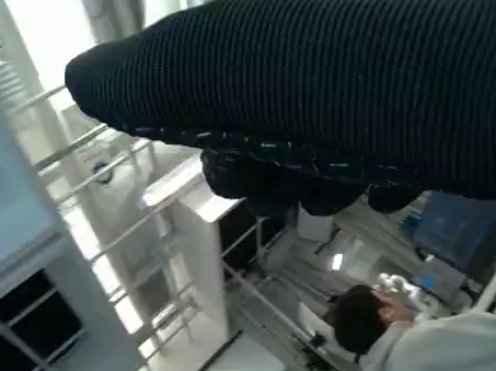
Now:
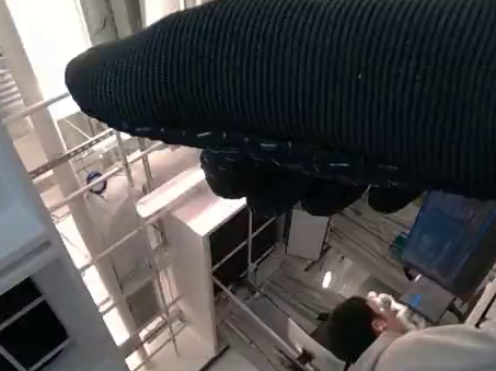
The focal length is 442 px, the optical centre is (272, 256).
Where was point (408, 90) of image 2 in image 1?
on the gripper
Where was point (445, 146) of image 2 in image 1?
on the gripper
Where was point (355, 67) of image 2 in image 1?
on the gripper
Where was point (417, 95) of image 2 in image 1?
on the gripper
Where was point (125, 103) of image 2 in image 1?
on the gripper
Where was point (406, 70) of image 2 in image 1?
on the gripper
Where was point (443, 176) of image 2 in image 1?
on the gripper
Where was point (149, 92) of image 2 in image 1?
on the gripper
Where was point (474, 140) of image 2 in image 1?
on the gripper
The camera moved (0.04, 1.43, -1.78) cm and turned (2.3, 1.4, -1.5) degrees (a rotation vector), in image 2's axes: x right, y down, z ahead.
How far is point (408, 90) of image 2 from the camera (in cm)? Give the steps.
Match in image 1: it moves with the camera, so can't triangulate
Estimated depth ≈ 5.9 cm
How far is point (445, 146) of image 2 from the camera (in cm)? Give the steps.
Match in image 1: it moves with the camera, so can't triangulate
Estimated depth ≈ 6.0 cm
